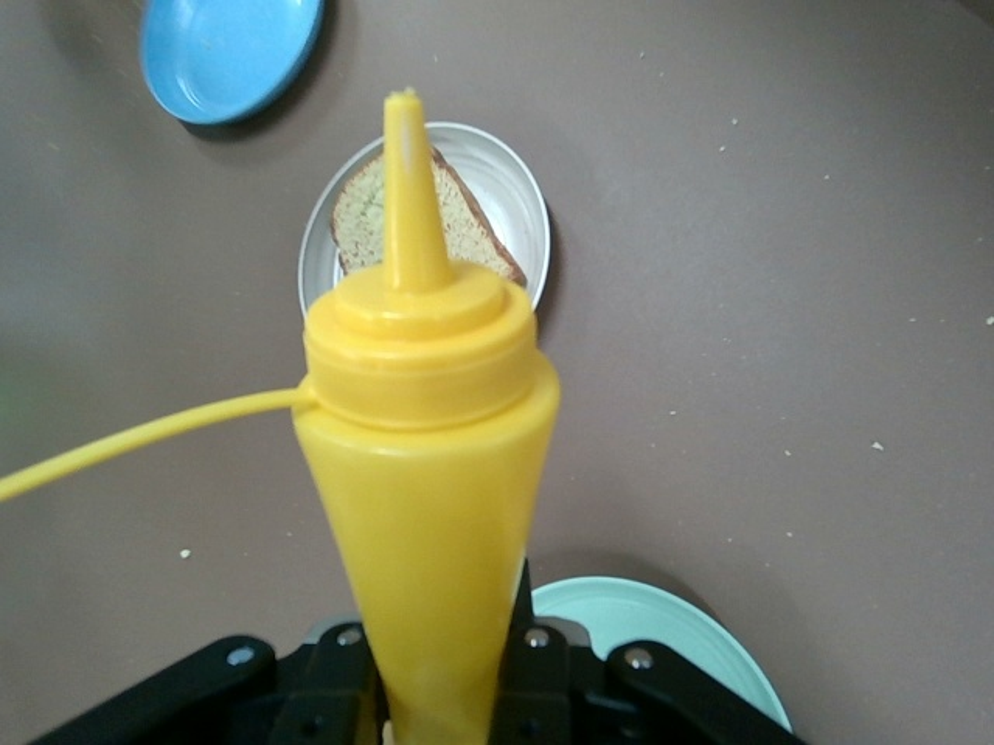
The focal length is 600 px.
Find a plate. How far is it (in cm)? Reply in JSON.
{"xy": [219, 58], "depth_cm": 54.5}
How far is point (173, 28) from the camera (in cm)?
56.0
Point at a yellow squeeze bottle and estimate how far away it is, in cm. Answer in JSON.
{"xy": [426, 412], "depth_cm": 8.5}
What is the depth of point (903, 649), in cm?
31.6
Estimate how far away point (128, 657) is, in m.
0.507
